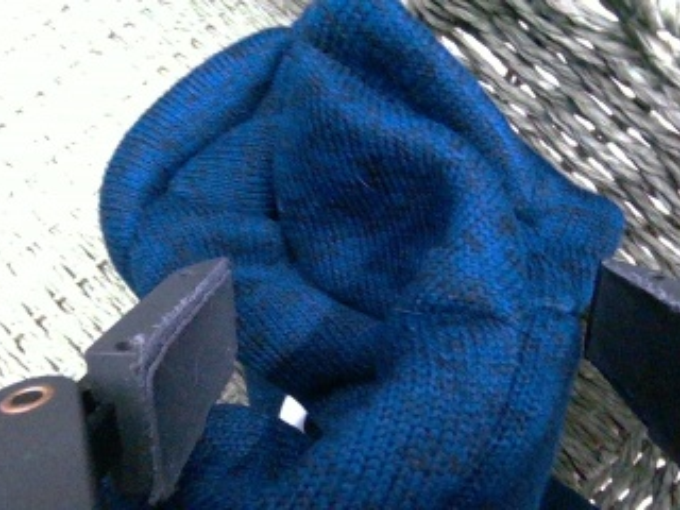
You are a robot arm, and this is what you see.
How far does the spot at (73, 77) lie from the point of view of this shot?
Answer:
roughly 0.201 m
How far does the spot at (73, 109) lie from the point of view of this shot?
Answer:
roughly 0.199 m
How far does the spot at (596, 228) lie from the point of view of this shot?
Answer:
roughly 0.095 m
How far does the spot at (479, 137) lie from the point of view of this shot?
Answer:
roughly 0.089 m
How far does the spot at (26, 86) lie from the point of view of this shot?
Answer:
roughly 0.202 m
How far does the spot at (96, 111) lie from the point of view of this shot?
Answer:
roughly 0.198 m
